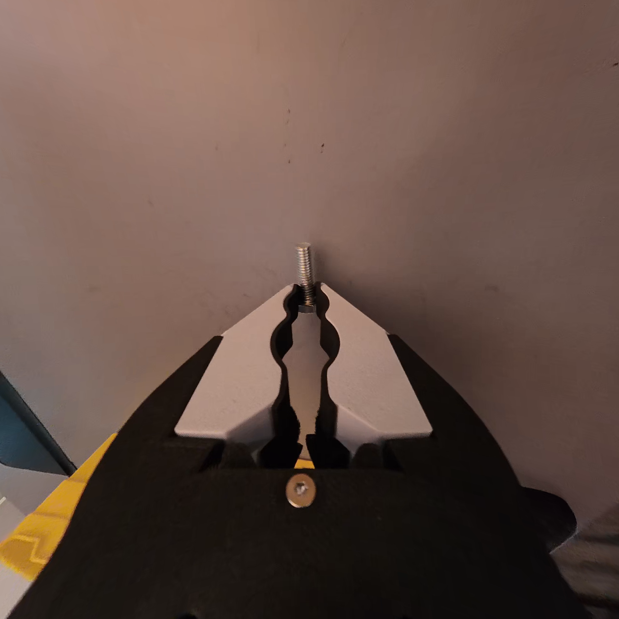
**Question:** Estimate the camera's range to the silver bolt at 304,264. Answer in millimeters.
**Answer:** Approximately 139 mm.

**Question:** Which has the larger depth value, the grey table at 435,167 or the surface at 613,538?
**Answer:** The surface at 613,538.

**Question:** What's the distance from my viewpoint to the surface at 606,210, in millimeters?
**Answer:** Approximately 125 mm.

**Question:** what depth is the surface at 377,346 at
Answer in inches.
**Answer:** Approximately 3.6 in.

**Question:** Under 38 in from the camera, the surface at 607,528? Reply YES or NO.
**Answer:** NO.

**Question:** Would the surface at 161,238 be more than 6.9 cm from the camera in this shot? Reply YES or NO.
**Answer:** YES.

